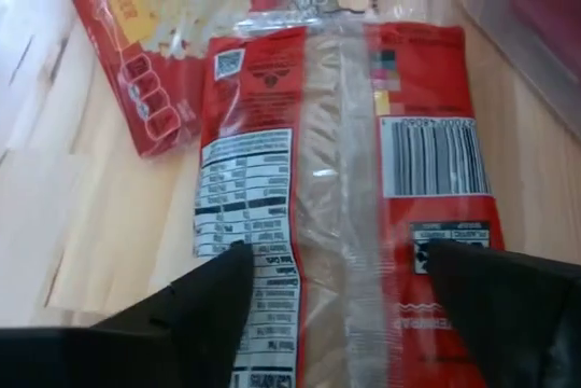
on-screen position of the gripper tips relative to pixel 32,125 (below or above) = below
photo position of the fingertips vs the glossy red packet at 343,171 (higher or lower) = lower
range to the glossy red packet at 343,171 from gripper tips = 3 cm
